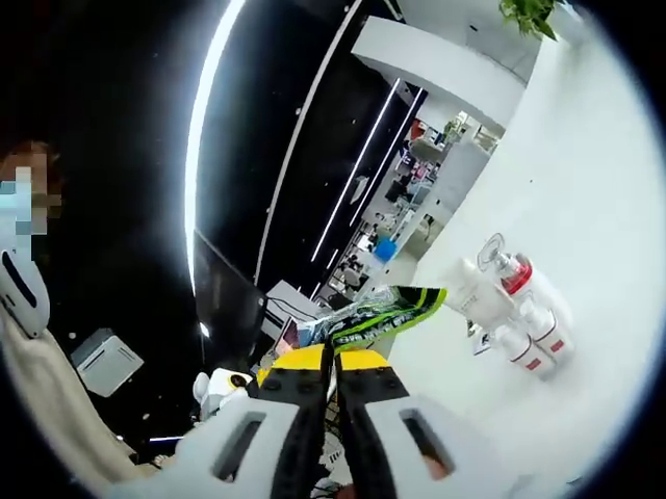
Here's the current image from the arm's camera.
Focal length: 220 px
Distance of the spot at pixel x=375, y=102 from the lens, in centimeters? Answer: ~349.8 centimeters.
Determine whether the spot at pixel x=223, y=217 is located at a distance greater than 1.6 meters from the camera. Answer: Yes.
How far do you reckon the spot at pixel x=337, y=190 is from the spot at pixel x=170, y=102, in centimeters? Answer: ~374.4 centimeters.
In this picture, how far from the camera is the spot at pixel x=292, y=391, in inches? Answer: ~2.5 inches.
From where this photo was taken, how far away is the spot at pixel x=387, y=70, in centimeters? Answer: ~206.9 centimeters.
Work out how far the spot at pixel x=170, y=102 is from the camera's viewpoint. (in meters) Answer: ~1.076 meters.
